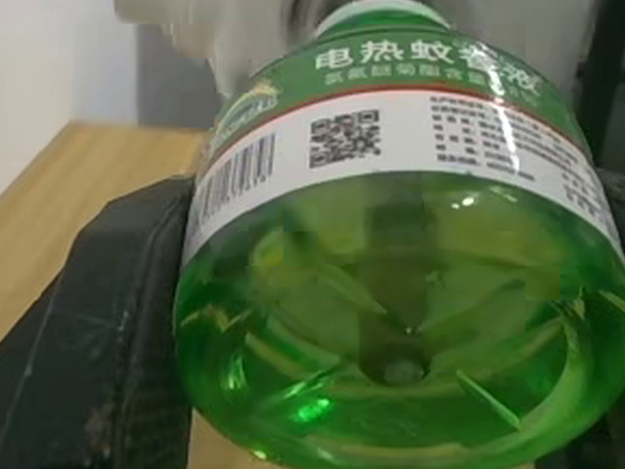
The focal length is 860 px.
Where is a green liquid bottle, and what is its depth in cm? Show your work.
Location: (407, 301)
Opposite edges: (176, 316), (596, 181)
Size in pixels = sqrt((596 - 176)^2 + (316 - 181)^2) = 441 px
Real size: about 4.0 cm
Depth = focal length * real size / size in pixels = 860 * 4.0 / 441 = 7.8 cm
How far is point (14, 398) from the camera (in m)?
0.061
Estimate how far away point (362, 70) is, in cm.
8.0
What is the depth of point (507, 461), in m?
0.084
